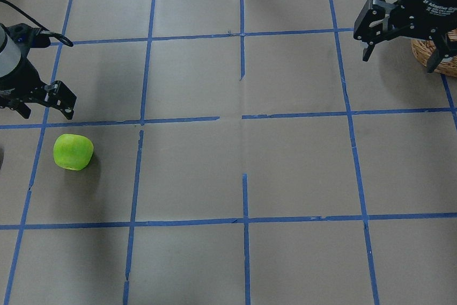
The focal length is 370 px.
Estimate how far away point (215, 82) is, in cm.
92.8
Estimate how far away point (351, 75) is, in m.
0.912
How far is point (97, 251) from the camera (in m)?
0.774
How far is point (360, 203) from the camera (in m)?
0.790
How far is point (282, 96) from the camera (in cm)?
89.8
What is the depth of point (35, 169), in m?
0.863
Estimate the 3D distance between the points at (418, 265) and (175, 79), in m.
0.673
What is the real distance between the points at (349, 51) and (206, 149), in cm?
43.5
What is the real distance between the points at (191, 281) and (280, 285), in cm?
17.4
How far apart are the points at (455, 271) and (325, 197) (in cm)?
27.5
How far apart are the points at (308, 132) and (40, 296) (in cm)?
65.3
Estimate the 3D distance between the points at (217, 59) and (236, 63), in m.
0.050
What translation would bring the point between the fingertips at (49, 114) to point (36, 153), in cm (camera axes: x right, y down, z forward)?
-8.3, 8.8, 10.9
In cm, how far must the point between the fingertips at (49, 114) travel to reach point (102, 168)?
16.9
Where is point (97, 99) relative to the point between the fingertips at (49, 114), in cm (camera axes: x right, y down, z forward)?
3.7, -4.0, 16.9
